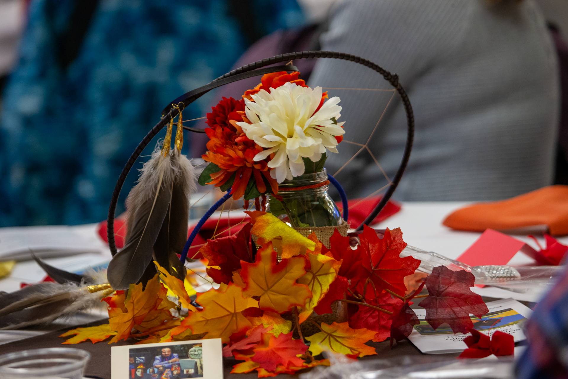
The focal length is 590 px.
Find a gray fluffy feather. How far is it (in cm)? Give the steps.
Location: (156, 221)
Opposite edges: (127, 288), (177, 150)
Size in pixels = sqrt((177 - 127)**2 + (288 - 150)**2) = 147 px
True size ~ 15.1 cm
Distance from the camera = focal length * true size / size in pixels = 590 * 15.1 / 147 = 60.6 cm
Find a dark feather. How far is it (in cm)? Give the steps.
Location: (173, 231)
Opposite edges: (170, 273), (182, 174)
Size in pixels = sqrt((182 - 170)**2 + (273 - 174)**2) = 100 px
True size ~ 10.4 cm
Distance from the camera = focal length * true size / size in pixels = 590 * 10.4 / 100 = 61.4 cm
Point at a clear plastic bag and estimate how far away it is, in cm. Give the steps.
Location: (488, 270)
Opposite edges: (400, 255), (553, 278)
Size in pixels = sqrt((553 - 400)**2 + (278 - 255)**2) = 155 px
True size ~ 17.7 cm
Distance from the camera = focal length * true size / size in pixels = 590 * 17.7 / 155 = 67.4 cm
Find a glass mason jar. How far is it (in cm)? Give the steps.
Location: (305, 202)
Opposite edges: (268, 196), (338, 210)
Size in pixels = sqrt((338 - 268)**2 + (210 - 196)**2) = 71 px
True size ~ 7.2 cm
Distance from the camera = focal length * true size / size in pixels = 590 * 7.2 / 71 = 59.8 cm
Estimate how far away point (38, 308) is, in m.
0.650
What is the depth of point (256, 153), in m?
0.556
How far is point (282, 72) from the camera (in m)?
0.609
